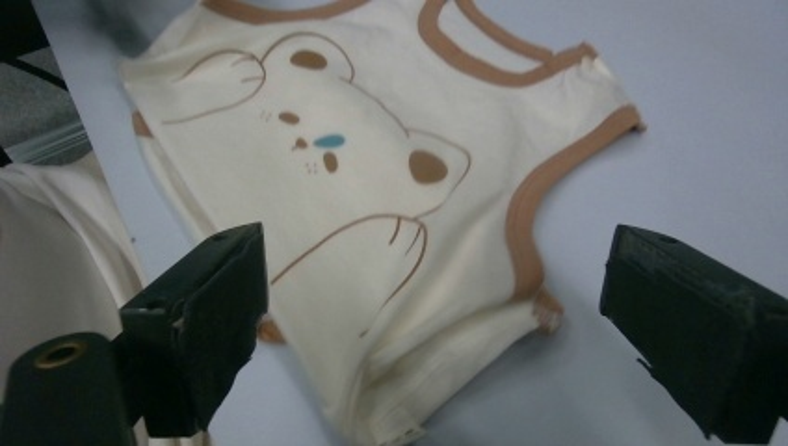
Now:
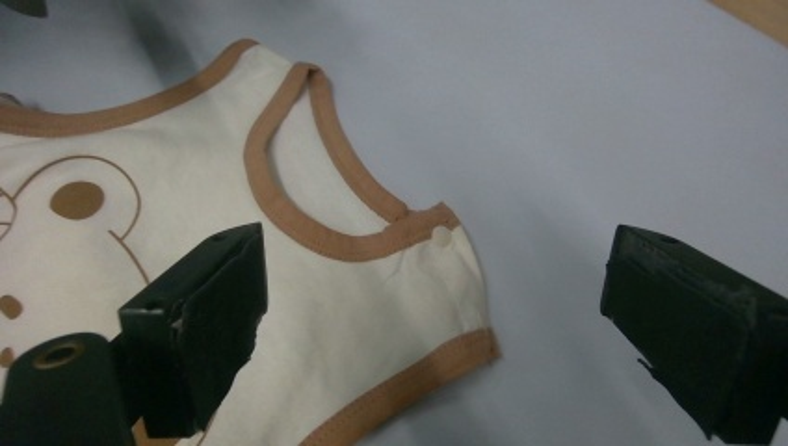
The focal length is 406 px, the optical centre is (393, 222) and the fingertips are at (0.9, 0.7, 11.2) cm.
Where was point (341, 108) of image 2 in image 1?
[480, 3]
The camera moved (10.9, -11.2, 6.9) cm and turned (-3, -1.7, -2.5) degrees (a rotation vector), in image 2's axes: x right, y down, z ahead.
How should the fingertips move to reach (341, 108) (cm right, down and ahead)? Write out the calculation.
Match in image 1: (480, 3)
Lens distortion: small
With the camera's turn undone = (480, 3) rotated by (3, 1.7, 2.5) degrees = (506, -23)
Parallax in x = 506 − 341 = 165 px
Pixels from centre = 506 − 393 = 113 px
Depth = (focal length × move right − pixels from centre × move ahead) ÷ parallax = (406 × 10.9 − 113 × 6.9) ÷ 165 = (4425.4 − 779.7) ÷ 165 = 3645.7 ÷ 165 = 22.1 cm
Right of the camera = (x − centre x) × depth ÷ focal length = (341 − 393) × 22.1 ÷ 406 = -2.8 cm
Down from the camera = (y − centre y) × depth ÷ focal length = (108 − 222) × 22.1 ÷ 406 = -6.2 cm
From the fingertips = (right, down, depth) − fingertips = (-2.8, -6.2, 22.1) − (0.9, 0.7, 11.2) = (-3.7, -6.9, 10.9) cm
If I closed now, would that point be between the fingertips? no
